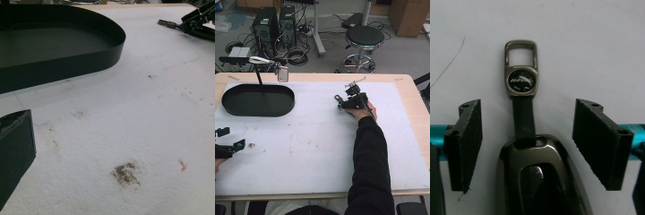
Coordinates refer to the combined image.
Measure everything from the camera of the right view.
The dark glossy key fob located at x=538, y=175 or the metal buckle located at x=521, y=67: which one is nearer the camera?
dark glossy key fob
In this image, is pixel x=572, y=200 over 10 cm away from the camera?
no
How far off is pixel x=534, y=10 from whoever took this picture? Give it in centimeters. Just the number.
14
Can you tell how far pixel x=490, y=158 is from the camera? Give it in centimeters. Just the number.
10
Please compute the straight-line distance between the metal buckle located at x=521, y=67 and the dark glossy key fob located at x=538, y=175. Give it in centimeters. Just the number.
6
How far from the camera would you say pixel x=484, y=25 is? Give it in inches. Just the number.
5
